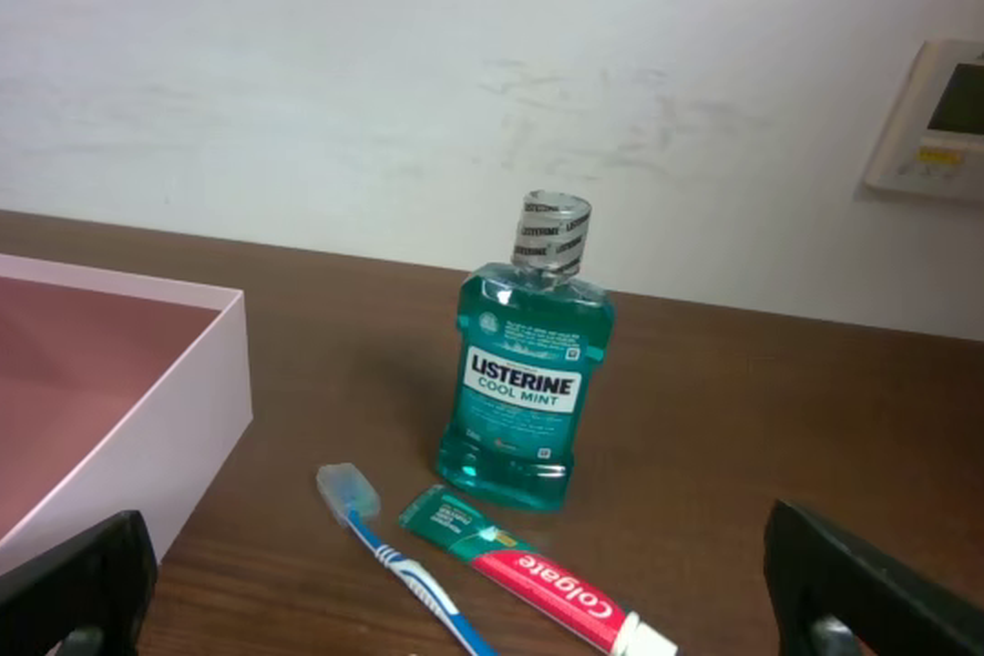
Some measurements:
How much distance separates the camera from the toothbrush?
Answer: 0.328m
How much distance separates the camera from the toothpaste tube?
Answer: 0.279m
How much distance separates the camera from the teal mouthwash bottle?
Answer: 0.277m
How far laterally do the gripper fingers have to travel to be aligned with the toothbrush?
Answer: left 0.054m
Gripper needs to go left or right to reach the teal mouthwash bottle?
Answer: right
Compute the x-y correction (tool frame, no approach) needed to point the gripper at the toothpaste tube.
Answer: right 0.035m; down 0.148m
